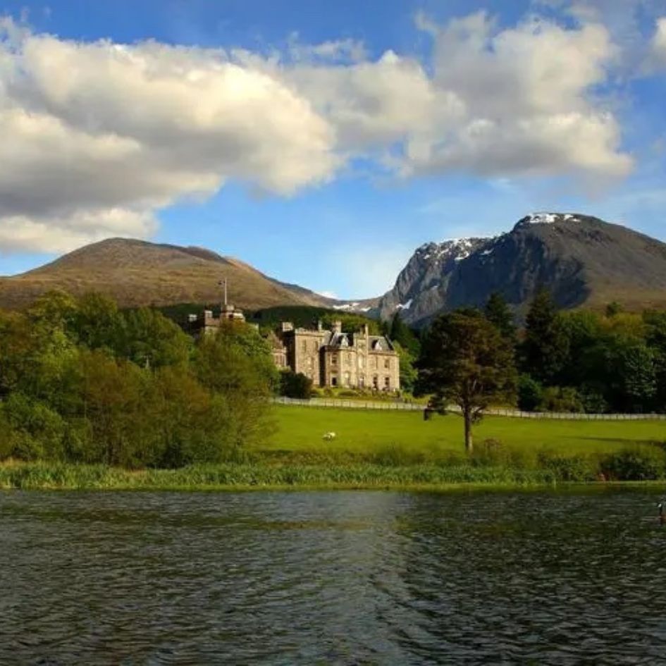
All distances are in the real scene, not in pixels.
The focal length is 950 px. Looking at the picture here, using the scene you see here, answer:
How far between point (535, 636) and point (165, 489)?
48863 mm

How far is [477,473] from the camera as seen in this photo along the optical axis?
7238 centimetres

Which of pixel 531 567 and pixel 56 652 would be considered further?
pixel 531 567

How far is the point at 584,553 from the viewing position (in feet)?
117

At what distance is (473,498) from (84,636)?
134 ft

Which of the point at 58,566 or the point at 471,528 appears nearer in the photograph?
the point at 58,566

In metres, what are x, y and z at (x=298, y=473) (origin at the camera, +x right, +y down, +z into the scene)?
(-2.58, 10.50, 71.00)

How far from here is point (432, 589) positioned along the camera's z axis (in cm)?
2833

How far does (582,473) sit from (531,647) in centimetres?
5692

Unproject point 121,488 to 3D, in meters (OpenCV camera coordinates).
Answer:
(-15.07, 11.10, 67.62)

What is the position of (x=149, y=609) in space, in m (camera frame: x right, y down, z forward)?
(-4.94, 7.44, 25.55)

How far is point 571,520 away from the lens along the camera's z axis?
4672cm

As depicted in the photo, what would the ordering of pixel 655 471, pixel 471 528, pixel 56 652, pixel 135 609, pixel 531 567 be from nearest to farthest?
pixel 56 652
pixel 135 609
pixel 531 567
pixel 471 528
pixel 655 471

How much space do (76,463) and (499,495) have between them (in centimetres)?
3616

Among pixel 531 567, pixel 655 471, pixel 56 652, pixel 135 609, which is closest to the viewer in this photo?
pixel 56 652

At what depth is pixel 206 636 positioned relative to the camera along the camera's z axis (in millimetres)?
22359

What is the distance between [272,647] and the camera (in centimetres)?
2119

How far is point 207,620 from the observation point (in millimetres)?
24078

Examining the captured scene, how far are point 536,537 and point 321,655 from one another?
21923 millimetres

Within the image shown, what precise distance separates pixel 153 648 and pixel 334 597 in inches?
285

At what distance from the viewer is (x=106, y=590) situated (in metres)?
28.2

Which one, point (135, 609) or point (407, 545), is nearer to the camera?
point (135, 609)

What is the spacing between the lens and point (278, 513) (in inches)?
1991
